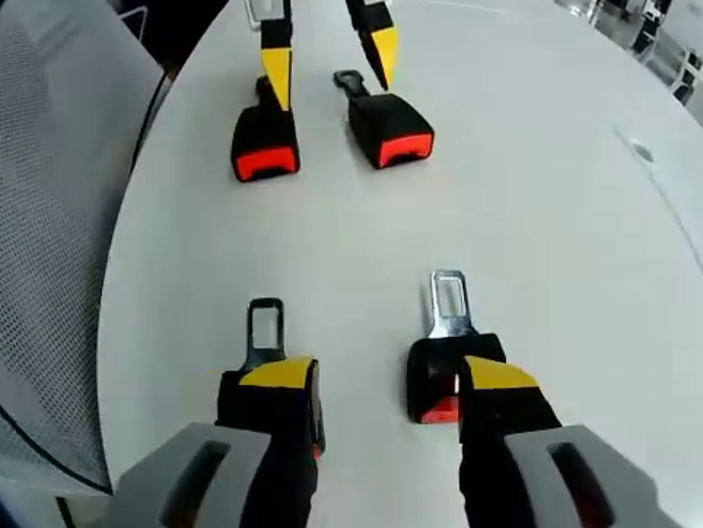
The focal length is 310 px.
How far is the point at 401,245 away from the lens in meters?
0.21

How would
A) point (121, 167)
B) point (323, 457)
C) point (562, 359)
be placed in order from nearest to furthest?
point (323, 457) < point (562, 359) < point (121, 167)

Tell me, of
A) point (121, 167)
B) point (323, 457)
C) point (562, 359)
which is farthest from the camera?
point (121, 167)

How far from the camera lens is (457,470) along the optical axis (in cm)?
14.5

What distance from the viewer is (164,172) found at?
23.5cm

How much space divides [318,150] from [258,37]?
28.3 centimetres

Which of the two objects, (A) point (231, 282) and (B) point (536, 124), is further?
(B) point (536, 124)

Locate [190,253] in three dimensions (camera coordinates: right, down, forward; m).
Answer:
(-0.116, -0.005, 0.201)

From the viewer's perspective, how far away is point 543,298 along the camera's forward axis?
194mm

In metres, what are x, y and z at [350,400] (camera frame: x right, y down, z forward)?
(-0.002, 0.078, 0.165)

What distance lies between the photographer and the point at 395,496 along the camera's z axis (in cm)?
13.9

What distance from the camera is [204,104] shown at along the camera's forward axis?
0.914 ft

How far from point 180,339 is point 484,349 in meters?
0.18

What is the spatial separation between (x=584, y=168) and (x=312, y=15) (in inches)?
18.68

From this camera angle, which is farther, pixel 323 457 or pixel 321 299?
pixel 321 299

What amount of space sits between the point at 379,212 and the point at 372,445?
15.7 cm

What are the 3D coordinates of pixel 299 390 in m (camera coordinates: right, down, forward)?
(-0.017, 0.040, 0.091)

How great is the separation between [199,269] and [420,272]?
15.1cm

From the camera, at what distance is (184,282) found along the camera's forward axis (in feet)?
0.63

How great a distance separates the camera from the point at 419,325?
185mm

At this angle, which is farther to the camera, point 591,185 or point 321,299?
point 591,185

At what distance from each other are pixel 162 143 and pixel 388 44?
0.23 m

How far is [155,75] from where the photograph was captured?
277mm
